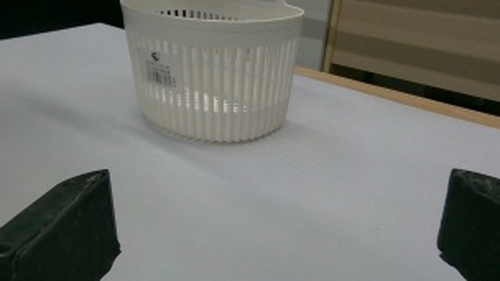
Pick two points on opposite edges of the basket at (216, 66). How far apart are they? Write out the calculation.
Actual span ≈ 13.7 cm
Edges: (130, 53), (296, 53)
Apparent span = 296 - 130 = 166 px
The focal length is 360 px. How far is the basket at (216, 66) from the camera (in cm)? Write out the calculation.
Depth = focal length · actual span / apparent span = 360 · 13.7 / 166 = 29.7 cm
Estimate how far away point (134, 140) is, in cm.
30.7
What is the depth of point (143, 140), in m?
0.308
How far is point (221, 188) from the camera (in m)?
0.255
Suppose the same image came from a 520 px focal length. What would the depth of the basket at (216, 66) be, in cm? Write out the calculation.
Depth = focal length · actual span / apparent span = 520 · 13.7 / 166 = 42.9 cm
